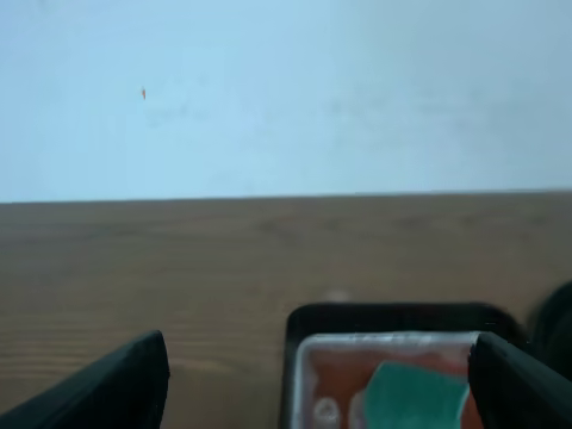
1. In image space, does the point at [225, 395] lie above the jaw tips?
No.
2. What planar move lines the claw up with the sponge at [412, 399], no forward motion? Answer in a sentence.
The sideways and vertical offset from the gripper's axis to the sponge at [412, 399] is 6.2 centimetres to the right and 15.0 centimetres down.
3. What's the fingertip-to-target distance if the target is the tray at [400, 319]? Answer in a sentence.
From the end effector fingertips to the tray at [400, 319] it is 25.6 centimetres.
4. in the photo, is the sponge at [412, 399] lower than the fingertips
Yes.
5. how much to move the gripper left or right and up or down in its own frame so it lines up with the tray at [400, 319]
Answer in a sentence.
It's 7.0 centimetres to the right and 15.6 centimetres down in the gripper's frame.
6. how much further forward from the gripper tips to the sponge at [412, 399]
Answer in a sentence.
Measured along the approach axis, the fingertips are short of the sponge at [412, 399] by 10.5 centimetres.
